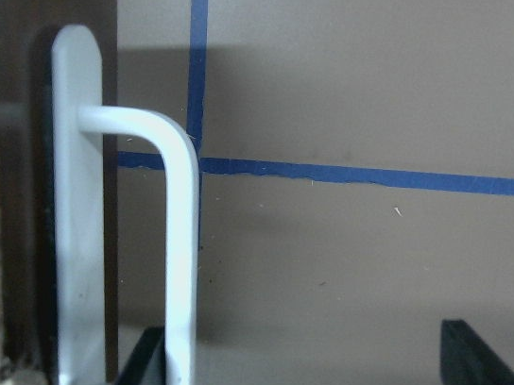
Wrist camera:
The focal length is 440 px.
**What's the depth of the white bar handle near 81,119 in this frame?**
approximately 0.126 meters

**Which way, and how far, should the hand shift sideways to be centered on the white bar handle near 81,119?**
0.067 meters to the left

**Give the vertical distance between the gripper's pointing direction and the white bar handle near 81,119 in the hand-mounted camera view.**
0.077 meters up

